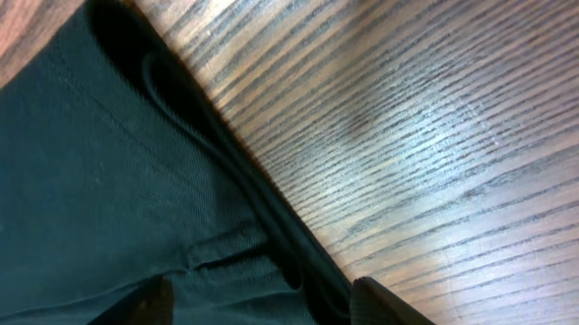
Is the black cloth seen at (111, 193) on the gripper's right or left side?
Left
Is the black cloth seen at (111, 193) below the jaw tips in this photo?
No
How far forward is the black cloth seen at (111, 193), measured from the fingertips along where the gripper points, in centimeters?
~5.3 cm
